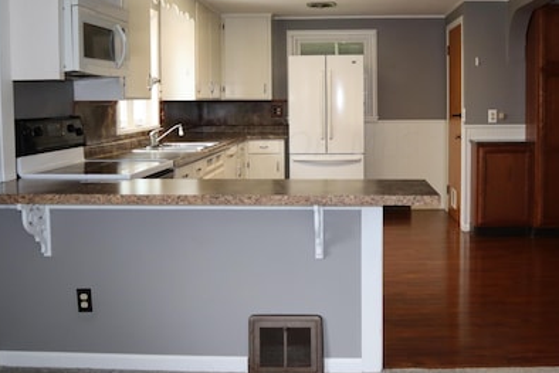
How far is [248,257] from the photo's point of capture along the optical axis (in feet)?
8.70

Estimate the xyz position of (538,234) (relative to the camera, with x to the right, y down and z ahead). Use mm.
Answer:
(2351, 440, 5125)

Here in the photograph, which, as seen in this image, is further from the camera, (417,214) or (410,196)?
(417,214)

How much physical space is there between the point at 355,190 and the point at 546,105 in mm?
3359

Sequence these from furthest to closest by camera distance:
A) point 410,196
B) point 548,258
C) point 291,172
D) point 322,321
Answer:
point 291,172, point 548,258, point 322,321, point 410,196

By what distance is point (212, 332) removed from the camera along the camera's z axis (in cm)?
272

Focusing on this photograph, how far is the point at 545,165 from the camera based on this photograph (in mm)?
4971

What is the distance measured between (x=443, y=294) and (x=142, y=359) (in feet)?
6.27

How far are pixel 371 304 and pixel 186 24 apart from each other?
316 cm

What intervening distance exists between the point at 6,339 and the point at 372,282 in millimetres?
1713

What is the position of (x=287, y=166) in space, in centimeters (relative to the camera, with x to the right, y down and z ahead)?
(9, -22, 621)

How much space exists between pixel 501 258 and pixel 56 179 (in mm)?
3291

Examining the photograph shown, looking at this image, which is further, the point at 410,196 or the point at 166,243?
the point at 166,243

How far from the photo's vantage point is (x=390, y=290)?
150 inches

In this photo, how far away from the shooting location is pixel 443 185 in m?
6.38

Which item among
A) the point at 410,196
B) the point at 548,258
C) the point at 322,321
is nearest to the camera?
the point at 410,196

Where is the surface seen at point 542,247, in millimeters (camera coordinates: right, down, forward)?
(2219, 516, 4765)

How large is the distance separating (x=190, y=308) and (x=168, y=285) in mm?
146

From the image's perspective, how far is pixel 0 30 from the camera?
2.68m

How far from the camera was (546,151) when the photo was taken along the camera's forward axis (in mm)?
4961

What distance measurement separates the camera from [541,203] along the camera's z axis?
5045 millimetres

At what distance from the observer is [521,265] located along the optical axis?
14.0 feet

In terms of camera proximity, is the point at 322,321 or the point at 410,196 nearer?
the point at 410,196
